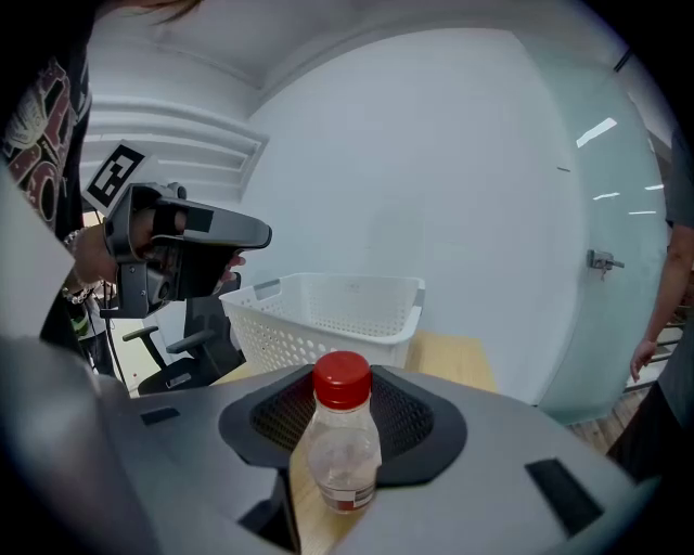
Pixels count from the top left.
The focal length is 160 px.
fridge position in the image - can't see any fridge
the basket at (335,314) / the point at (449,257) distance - 60.1 centimeters
